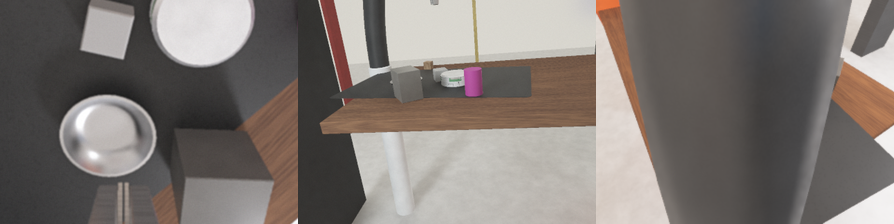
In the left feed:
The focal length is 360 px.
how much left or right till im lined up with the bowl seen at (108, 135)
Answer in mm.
Left 15 mm.
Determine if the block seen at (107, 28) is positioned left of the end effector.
Yep.
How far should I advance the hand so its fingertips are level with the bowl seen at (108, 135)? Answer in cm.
21.8 cm.
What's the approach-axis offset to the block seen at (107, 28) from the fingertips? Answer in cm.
18.6 cm.
